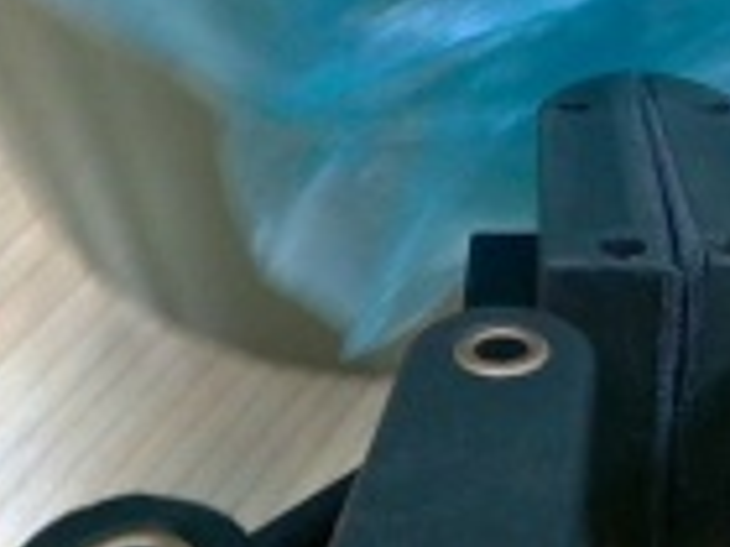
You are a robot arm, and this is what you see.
(1) Tell me the distance from the viewpoint to the spot at pixel 143,528. (in cm) Round it.
Solution: 7
(2) Tell me the distance from the viewpoint to the spot at pixel 638,247. (in cm) Round it.
Solution: 8
(3) Tell me the distance from the viewpoint to the spot at pixel 591,184. (in cm) Round it.
Solution: 9
